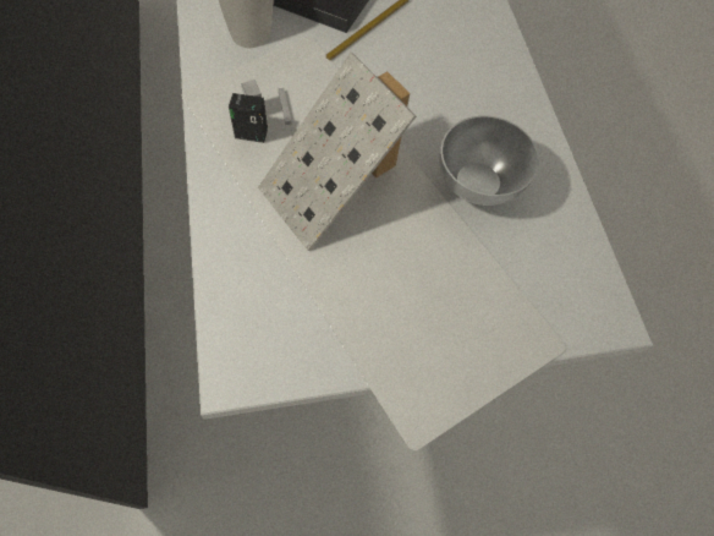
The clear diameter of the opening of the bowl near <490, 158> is 13.1 cm.
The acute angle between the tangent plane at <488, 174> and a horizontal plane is 1°.
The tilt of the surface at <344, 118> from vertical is 43°.
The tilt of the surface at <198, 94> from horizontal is 0°.
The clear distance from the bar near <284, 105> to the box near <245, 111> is 2.9 cm.
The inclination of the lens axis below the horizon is 65°.
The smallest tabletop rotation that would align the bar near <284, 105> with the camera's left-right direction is 77°.
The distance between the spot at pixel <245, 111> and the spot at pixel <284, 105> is 10.1 cm.
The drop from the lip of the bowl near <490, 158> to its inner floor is 6.6 cm.
